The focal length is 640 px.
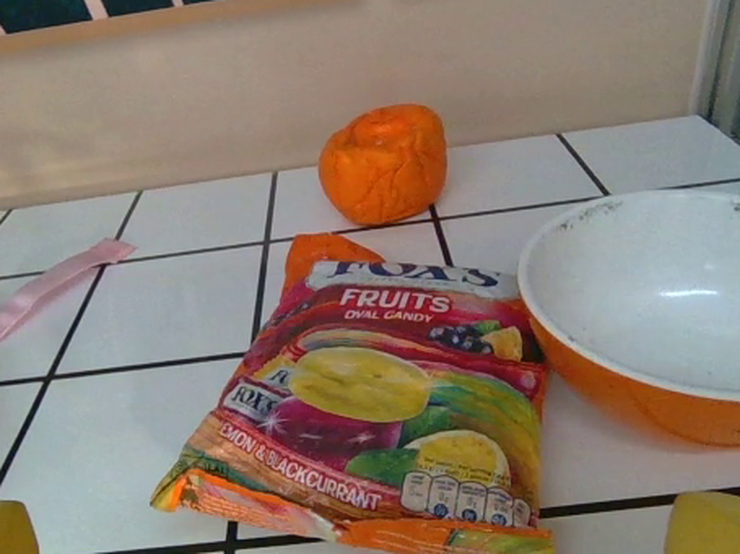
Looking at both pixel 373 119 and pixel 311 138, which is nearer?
pixel 373 119

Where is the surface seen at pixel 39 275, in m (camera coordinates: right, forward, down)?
(-0.200, 0.377, -0.001)

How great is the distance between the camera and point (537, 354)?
241mm

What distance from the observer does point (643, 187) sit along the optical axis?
0.385 m

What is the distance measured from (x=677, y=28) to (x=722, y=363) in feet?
1.067

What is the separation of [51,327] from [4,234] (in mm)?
140

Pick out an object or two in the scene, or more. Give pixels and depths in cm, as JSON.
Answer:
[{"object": "candy bag", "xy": [381, 410], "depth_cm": 21.5}, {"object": "orange bowl", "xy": [698, 312], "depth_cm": 25.0}]

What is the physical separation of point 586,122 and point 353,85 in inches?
7.05

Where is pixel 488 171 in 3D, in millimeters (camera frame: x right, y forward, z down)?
(76, 422, -68)

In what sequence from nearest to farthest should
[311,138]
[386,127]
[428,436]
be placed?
[428,436] < [386,127] < [311,138]

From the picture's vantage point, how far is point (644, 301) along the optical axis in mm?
255

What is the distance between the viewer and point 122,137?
474 mm

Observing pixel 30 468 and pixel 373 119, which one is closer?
pixel 30 468

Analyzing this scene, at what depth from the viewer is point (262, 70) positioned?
1.506 ft

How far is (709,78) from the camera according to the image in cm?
48.2

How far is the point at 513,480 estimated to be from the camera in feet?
0.647

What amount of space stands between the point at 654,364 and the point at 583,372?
4.6 centimetres

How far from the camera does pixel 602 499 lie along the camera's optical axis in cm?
21.4
